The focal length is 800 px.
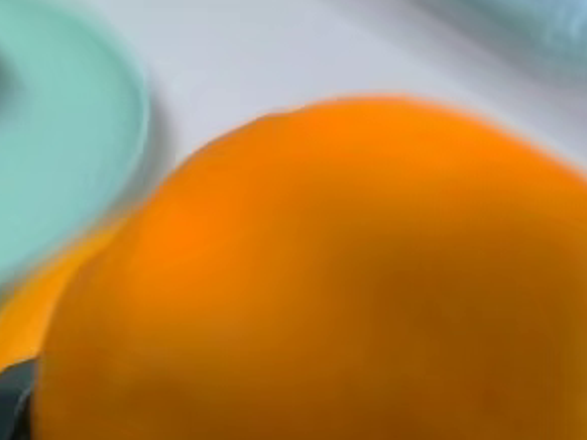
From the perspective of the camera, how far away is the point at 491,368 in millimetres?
60

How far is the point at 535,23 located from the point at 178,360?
0.39 metres

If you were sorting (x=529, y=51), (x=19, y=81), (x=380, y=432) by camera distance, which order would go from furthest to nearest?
(x=529, y=51) → (x=19, y=81) → (x=380, y=432)

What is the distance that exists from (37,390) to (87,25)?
28.4cm

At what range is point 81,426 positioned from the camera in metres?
0.06

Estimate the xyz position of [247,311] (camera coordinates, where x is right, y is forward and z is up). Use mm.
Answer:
(-4, 62, -7)

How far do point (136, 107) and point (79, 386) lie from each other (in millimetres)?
245

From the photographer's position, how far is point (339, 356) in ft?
0.20

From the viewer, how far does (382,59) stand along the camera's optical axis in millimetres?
376

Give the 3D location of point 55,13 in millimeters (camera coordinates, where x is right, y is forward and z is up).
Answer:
(-98, 336, 85)

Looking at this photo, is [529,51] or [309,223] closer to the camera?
[309,223]

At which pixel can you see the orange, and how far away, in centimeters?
(372, 424), 5.9 centimeters

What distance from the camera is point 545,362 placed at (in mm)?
61

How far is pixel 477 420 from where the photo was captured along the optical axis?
0.194ft

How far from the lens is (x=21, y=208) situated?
0.861 ft

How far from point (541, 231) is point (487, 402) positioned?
0.050 ft

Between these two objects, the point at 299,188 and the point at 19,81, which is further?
the point at 19,81

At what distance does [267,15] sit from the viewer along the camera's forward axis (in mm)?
389
